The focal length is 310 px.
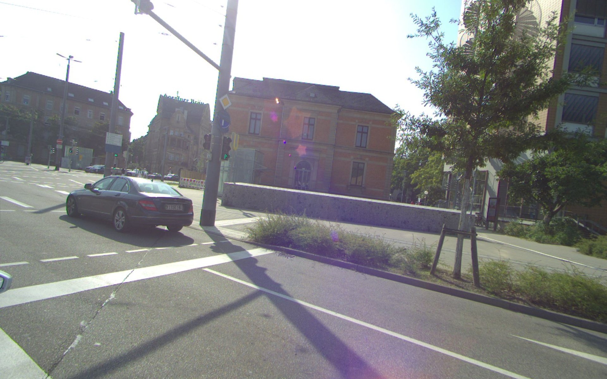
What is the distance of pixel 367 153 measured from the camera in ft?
116

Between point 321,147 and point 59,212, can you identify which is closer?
point 59,212

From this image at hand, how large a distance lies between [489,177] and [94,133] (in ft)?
250

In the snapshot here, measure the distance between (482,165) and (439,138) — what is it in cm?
125

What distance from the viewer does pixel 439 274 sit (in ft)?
24.0

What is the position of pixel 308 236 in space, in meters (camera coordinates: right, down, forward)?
(0.09, 1.02, 8.55)

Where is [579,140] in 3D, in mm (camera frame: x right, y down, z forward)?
(5013, -1010, 5697)

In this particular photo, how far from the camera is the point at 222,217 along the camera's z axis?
13.7 m

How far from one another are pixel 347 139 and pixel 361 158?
101 inches

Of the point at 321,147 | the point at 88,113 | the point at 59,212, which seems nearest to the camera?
the point at 59,212

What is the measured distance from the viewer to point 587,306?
5.59m

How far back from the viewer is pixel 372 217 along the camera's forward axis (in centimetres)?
1747

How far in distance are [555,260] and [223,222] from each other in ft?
42.3

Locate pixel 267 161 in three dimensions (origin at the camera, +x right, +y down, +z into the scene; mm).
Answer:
(-4293, -4041, 35581)

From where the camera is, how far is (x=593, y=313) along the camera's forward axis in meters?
5.51

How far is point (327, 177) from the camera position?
34700 millimetres

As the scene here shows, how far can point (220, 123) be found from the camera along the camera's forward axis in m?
11.0

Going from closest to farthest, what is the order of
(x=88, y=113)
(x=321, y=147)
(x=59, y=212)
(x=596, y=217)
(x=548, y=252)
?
(x=59, y=212), (x=548, y=252), (x=596, y=217), (x=321, y=147), (x=88, y=113)

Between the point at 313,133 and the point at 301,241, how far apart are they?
89.7 feet

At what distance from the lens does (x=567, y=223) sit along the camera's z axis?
21588mm

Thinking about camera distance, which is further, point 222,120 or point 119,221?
point 222,120

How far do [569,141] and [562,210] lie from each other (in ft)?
84.7
